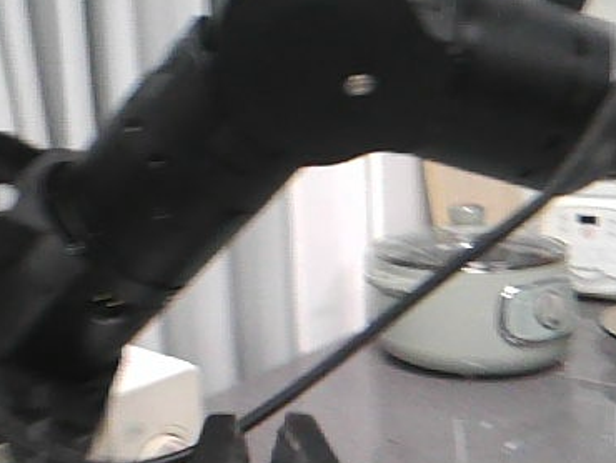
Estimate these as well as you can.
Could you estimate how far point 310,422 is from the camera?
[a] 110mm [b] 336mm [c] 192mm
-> a
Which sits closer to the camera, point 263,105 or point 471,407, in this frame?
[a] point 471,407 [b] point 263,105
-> b
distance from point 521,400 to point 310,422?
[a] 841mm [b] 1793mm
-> a
